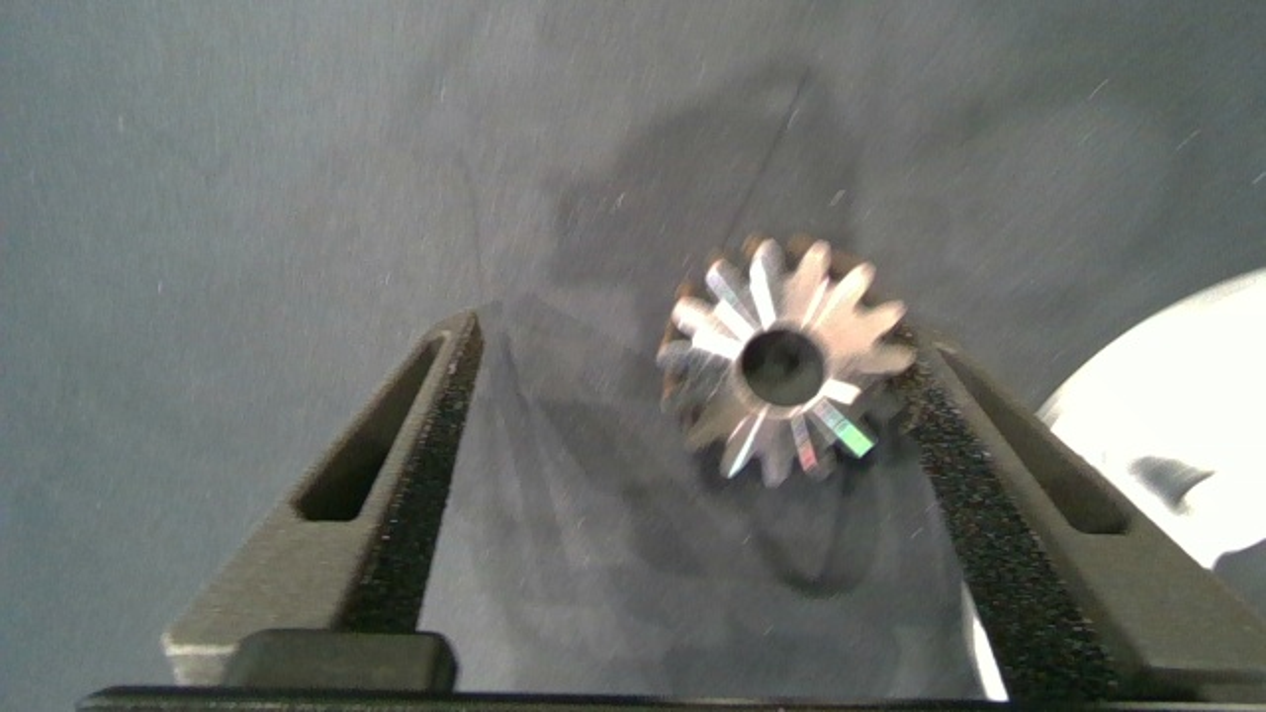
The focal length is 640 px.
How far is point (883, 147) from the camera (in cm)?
12.3
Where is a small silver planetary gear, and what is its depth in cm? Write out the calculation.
Pixel: (776, 353)
Edges: (729, 475), (830, 252)
Apparent size = sqrt((830 - 729)^2 + (475 - 252)^2) = 245 px
Actual size: about 4.4 cm
Depth = focal length * actual size / apparent size = 640 * 4.4 / 245 = 11.5 cm
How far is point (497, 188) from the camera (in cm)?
13.1
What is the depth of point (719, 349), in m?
0.115
